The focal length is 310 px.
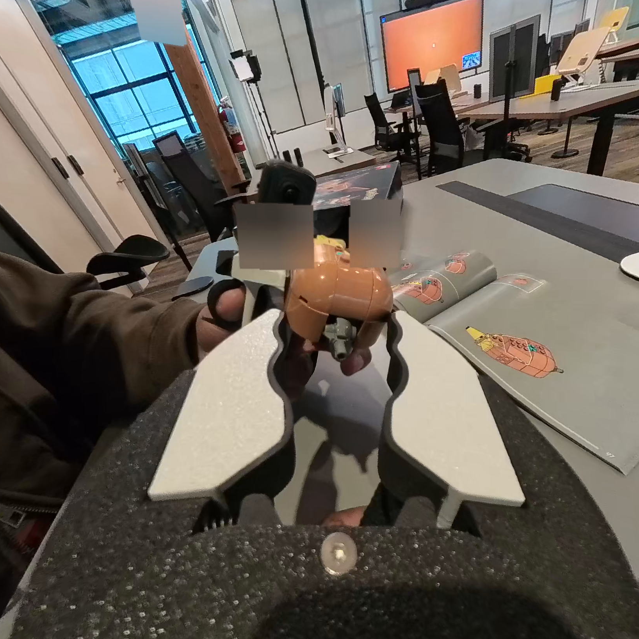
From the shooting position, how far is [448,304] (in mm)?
318

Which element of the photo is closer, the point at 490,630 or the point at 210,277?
the point at 490,630

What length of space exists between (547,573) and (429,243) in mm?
478

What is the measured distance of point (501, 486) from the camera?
60mm

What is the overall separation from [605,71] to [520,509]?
20.102 ft

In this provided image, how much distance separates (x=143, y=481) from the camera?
6.4 centimetres

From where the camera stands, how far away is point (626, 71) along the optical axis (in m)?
3.525

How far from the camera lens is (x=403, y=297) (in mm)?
319

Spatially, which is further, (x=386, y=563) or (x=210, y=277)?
(x=210, y=277)

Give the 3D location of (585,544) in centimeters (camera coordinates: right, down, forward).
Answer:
(4.7, 4.0, 5.1)

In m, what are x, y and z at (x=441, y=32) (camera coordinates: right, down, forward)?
(1.804, -4.157, 4.670)

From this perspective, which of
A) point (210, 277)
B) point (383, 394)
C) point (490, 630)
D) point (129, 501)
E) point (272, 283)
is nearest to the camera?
point (490, 630)

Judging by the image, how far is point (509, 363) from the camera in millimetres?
237

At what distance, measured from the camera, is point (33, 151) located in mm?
2614

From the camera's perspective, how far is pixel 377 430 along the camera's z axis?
0.775 ft

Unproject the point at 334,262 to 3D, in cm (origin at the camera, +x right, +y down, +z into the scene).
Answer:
(0.7, -2.3, 13.4)

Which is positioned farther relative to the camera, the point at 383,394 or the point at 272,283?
the point at 383,394

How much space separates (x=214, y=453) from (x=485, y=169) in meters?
0.848

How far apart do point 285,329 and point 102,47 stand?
6125 millimetres

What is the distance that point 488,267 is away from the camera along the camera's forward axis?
0.334 meters

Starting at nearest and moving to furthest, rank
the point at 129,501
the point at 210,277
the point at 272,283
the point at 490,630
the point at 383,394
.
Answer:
the point at 490,630, the point at 129,501, the point at 272,283, the point at 383,394, the point at 210,277

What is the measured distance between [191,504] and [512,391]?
0.762 feet

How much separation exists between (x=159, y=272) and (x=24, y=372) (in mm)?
3632
